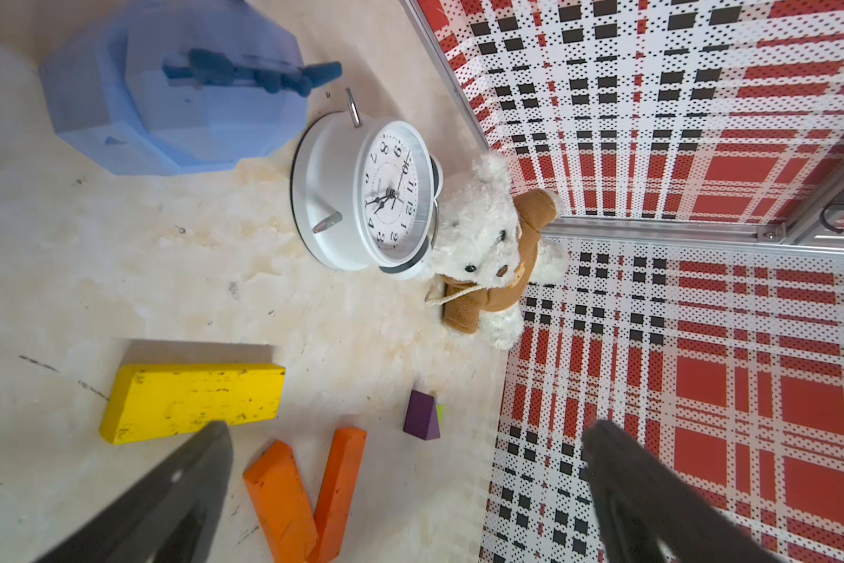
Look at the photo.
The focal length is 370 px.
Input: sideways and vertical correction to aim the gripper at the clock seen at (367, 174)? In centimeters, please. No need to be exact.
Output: 3 cm left; 1 cm up
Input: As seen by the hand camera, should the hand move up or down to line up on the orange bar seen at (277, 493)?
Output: down
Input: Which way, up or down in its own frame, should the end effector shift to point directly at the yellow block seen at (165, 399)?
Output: down
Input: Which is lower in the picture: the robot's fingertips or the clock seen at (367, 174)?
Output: the robot's fingertips
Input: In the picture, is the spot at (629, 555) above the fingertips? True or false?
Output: false
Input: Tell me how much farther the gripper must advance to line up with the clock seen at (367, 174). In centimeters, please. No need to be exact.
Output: 18 cm
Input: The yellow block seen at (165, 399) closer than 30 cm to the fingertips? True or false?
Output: true
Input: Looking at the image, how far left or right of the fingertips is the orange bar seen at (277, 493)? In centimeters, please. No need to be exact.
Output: 8 cm left
